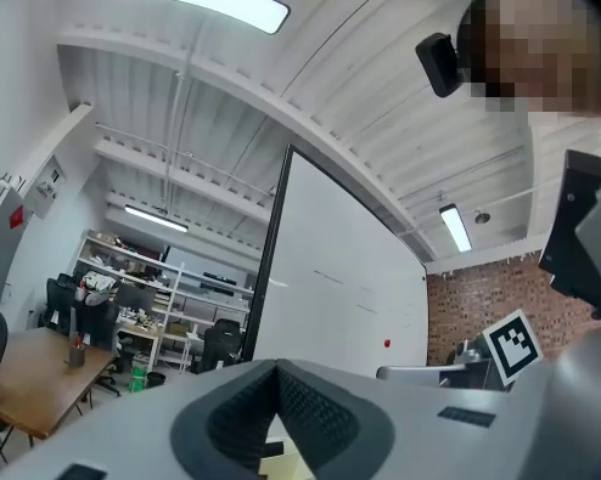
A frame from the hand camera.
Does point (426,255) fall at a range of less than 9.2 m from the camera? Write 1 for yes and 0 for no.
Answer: 1
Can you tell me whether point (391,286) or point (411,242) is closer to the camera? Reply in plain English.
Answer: Of point (391,286) and point (411,242), the one in front from the camera's view is point (391,286).
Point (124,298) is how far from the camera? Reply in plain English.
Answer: From the look of it, point (124,298) is 2.44 m from the camera.
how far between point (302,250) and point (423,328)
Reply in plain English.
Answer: The actual distance between point (302,250) and point (423,328) is close to 1.18 m.
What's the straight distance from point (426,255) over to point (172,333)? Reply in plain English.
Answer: Measured in 3D, the distance from point (426,255) to point (172,333) is 6.13 m.
